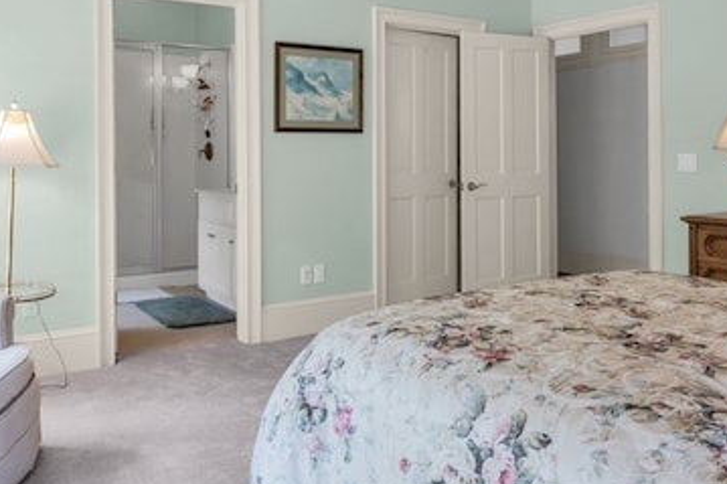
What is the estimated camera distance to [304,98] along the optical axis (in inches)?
162

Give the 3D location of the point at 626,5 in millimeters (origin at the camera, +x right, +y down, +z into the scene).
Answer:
(1708, -1558, 4498)

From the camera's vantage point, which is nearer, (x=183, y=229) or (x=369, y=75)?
(x=369, y=75)

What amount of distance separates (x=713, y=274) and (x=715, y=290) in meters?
1.74

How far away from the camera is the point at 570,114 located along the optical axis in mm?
6727

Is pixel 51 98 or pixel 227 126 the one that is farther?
pixel 227 126

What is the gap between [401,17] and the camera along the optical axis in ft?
14.7

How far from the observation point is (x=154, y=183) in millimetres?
5907

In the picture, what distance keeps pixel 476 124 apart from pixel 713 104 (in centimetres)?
140

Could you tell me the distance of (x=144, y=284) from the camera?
19.2 ft

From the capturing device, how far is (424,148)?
4784 mm

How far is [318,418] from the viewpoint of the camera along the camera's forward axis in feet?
5.58

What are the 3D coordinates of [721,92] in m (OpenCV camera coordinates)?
(2.07, -0.88, 4.10)

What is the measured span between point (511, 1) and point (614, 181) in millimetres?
2181

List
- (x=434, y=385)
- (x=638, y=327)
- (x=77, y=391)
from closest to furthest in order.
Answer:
(x=434, y=385) → (x=638, y=327) → (x=77, y=391)

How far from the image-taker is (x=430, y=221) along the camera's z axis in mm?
4871

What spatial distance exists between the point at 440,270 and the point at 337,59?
5.60 ft

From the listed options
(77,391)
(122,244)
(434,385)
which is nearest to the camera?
(434,385)

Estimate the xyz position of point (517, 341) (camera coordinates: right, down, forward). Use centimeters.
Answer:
(35, 22, 163)

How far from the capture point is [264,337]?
13.4ft

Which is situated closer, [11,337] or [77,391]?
[11,337]

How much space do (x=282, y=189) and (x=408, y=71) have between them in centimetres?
130

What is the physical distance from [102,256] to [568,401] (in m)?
2.81
